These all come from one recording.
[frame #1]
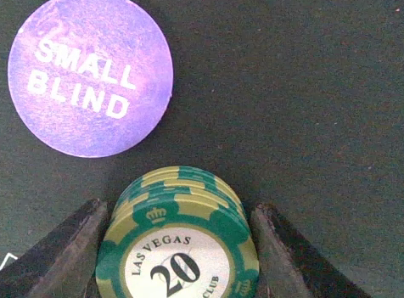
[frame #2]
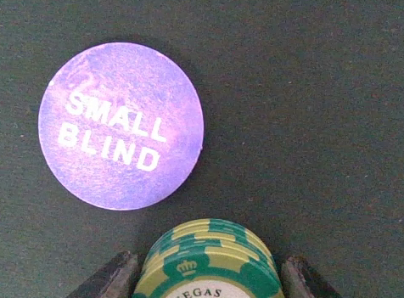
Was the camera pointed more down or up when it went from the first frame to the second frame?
Up.
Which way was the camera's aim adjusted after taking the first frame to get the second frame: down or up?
Up.
